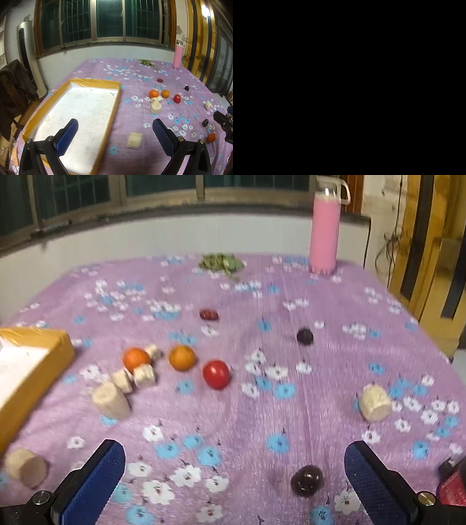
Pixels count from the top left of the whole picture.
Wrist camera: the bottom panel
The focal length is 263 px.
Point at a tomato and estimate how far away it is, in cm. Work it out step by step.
Position in the image: (216, 374)
Endpoints: (209, 361), (225, 388)
Size in pixels = sqrt((225 - 209)^2 + (388 - 361)^2) = 31 px
Actual size: about 3.3 cm
Depth = focal length * actual size / size in pixels = 263 * 3.3 / 31 = 28.0 cm
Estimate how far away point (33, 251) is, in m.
1.174
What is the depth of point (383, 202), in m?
1.022
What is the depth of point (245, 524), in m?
0.172
